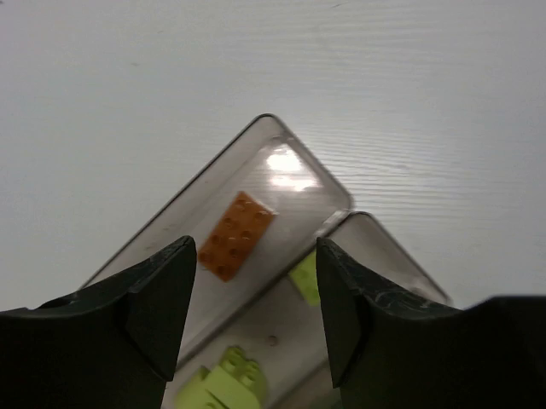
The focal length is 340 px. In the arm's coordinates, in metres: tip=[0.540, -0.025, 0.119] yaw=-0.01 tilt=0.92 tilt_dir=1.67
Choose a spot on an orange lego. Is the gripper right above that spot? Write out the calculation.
Orange lego: pixel (245, 221)
Where the gripper would land: (280, 233)
Error right in the image ~ -0.024 m
Error up in the image ~ 0.010 m
Image right, in the arm's axes = (cos(yaw), sin(yaw)) = (cos(-0.01), sin(-0.01)) = (1.000, -0.010)
Image up, in the arm's axes = (-sin(yaw), cos(yaw)) = (0.010, 1.000)
Move = error right * image right + error up * image up = -0.024 * (1.000, -0.010) + 0.010 * (0.010, 1.000) = (-0.024, 0.010) m
New position = tip + move = (0.540, -0.025) + (-0.024, 0.010) = (0.516, -0.015) m
Distance to move = sqrt((-0.024)**2 + 0.010**2) = 0.026 m
Lined up (within 0.02 m)? 0.026 >= 0.02, so no
